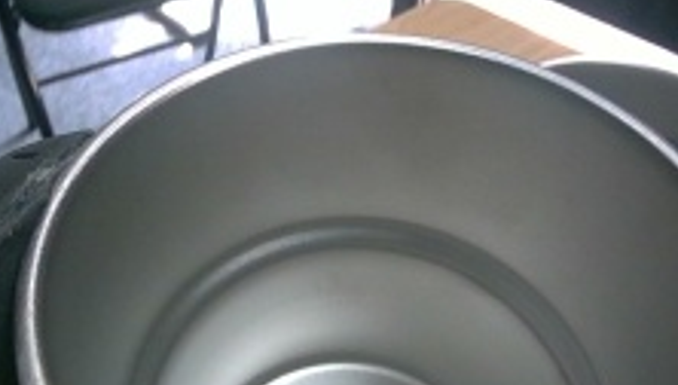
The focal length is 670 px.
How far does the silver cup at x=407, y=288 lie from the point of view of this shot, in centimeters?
10.8
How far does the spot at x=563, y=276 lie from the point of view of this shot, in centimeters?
9.4
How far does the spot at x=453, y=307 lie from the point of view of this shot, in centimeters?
10.6
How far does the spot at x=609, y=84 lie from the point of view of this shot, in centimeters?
23.0
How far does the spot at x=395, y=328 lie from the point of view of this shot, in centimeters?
11.0
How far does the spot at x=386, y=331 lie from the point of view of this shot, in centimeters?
11.0
